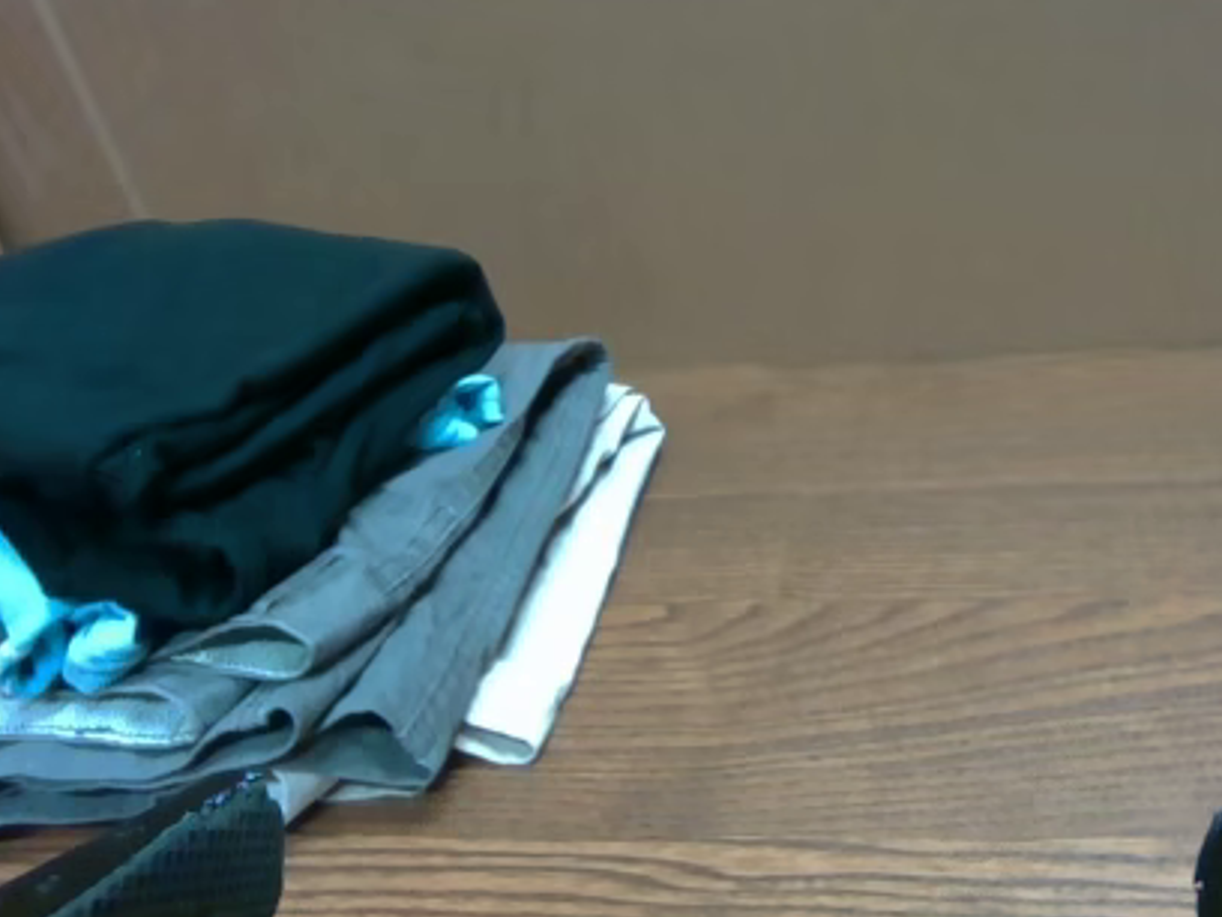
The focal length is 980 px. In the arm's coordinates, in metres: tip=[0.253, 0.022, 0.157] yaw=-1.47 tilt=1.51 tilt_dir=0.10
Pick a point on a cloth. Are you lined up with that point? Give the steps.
Cloth: at (321, 690)
Going straight down, the gripper lands: below the image
Gap right in the image ≈ -0.137 m
Gap up in the image ≈ 0.158 m
Image right, in the arm's axes = (cos(yaw), sin(yaw)) = (cos(-1.47), sin(-1.47)) = (0.101, -0.995)
Image up, in the arm's axes = (-sin(yaw), cos(yaw)) = (0.995, 0.101)
Move = gap right × image right + gap up × image up = -0.137 × (0.101, -0.995) + 0.158 × (0.995, 0.101) = (0.143, 0.152) m
New position = tip + move = (0.253, 0.022) + (0.143, 0.152) = (0.396, 0.174) m
Length of the move = √(0.143² + 0.152²) = 0.209 m
Lined up (within 0.02 m)? 0.209 ≥ 0.02, so no
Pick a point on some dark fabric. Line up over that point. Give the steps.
Dark fabric: at (163, 382)
Going straight down, the gripper lands: below the image
Gap right in the image ≈ -0.195 m
Gap up in the image ≈ 0.227 m
Image right, in the arm's axes = (cos(yaw), sin(yaw)) = (cos(-1.47), sin(-1.47)) = (0.101, -0.995)
Image up, in the arm's axes = (-sin(yaw), cos(yaw)) = (0.995, 0.101)
Move = gap right × image right + gap up × image up = -0.195 × (0.101, -0.995) + 0.227 × (0.995, 0.101) = (0.206, 0.217) m
New position = tip + move = (0.253, 0.022) + (0.206, 0.217) = (0.459, 0.239) m
Length of the move = √(0.206² + 0.217²) = 0.299 m
Lined up to begin with (within 0.02 m)? 0.299 ≥ 0.02, so no
